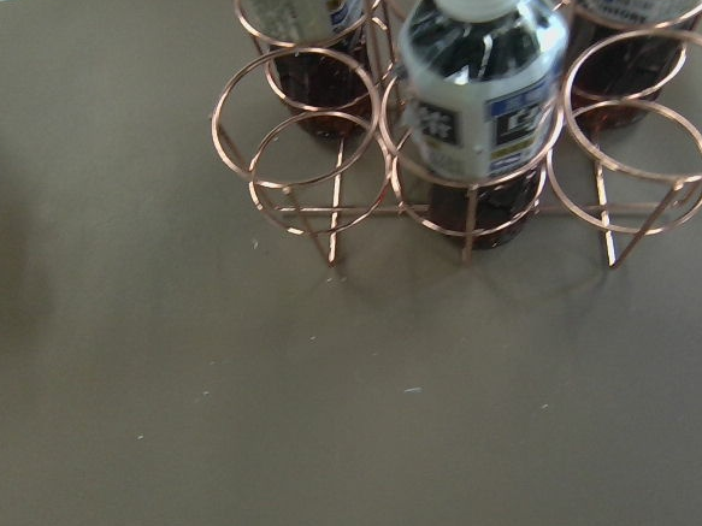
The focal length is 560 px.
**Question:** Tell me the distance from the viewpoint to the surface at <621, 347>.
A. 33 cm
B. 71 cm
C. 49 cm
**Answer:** A.

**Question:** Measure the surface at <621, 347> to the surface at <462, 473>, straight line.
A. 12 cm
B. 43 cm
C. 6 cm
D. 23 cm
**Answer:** A.

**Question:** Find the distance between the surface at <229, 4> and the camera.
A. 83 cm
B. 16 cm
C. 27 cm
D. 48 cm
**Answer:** D.

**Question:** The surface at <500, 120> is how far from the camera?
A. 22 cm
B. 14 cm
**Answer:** A.

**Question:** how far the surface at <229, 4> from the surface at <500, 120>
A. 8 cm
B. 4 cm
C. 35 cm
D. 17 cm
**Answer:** C.

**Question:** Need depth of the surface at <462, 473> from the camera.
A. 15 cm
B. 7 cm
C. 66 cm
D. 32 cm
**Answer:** D.

